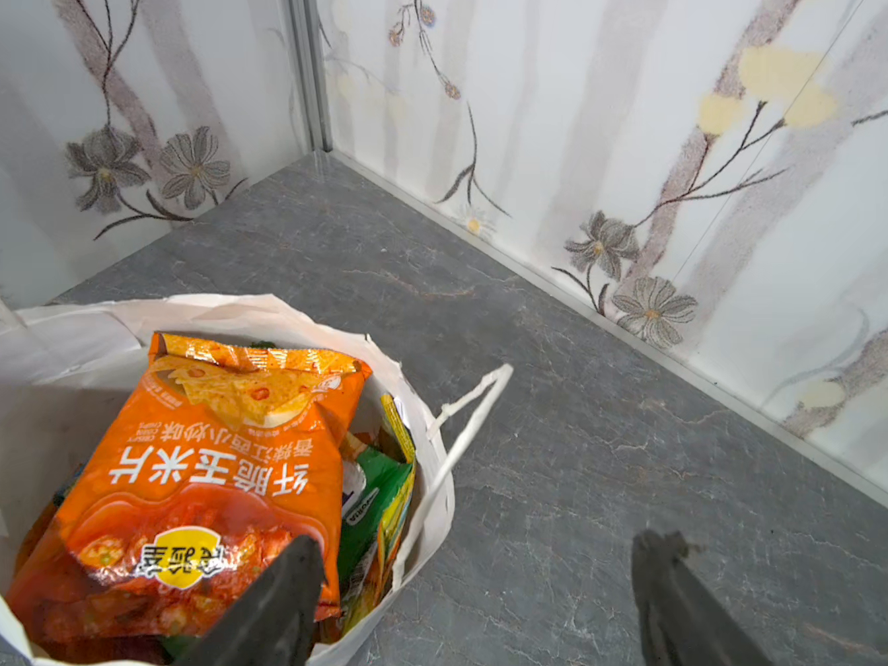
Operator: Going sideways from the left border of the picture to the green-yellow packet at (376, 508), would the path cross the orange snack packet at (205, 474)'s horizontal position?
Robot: yes
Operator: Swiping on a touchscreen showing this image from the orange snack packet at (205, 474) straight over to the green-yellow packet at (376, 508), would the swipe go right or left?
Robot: right
